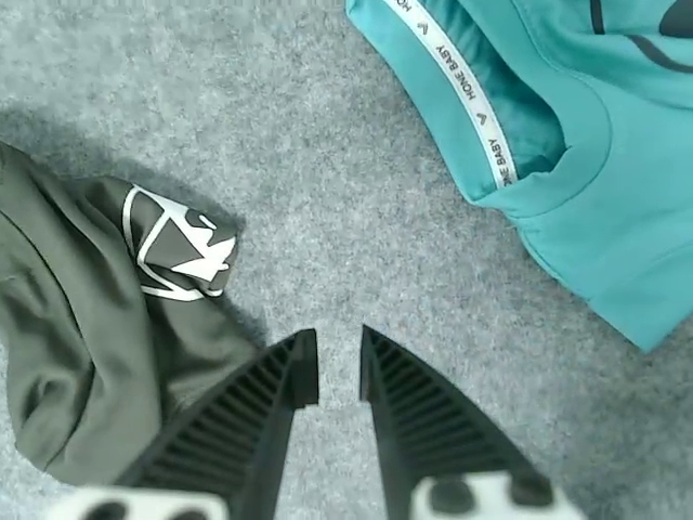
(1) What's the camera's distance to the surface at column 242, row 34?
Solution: roughly 23.0 cm
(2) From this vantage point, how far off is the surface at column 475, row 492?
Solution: roughly 7.4 cm
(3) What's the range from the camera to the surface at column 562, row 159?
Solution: roughly 20.8 cm
